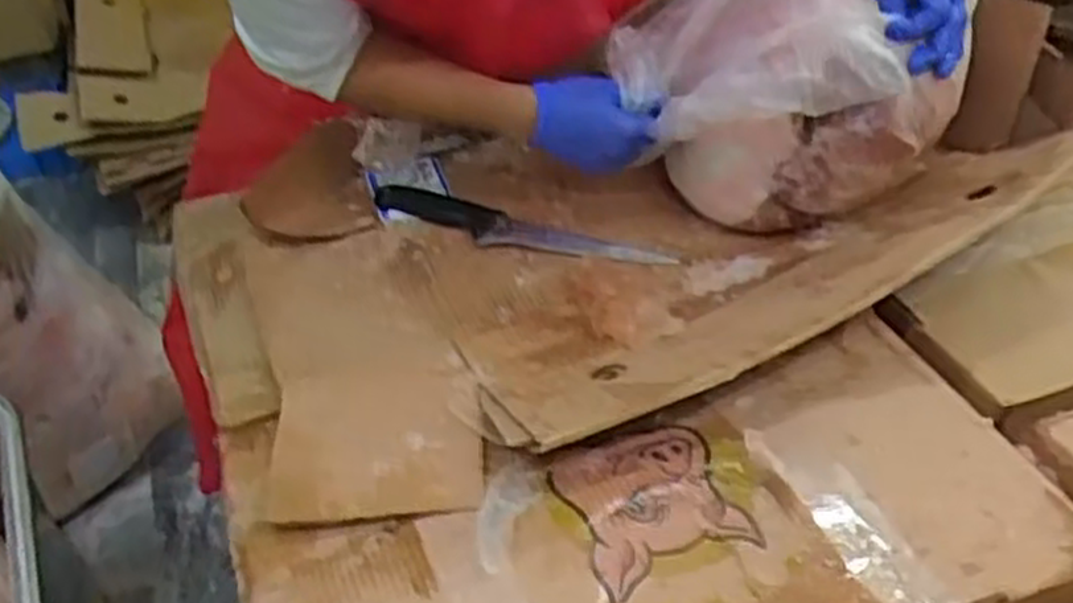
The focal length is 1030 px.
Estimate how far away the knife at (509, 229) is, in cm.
101.5
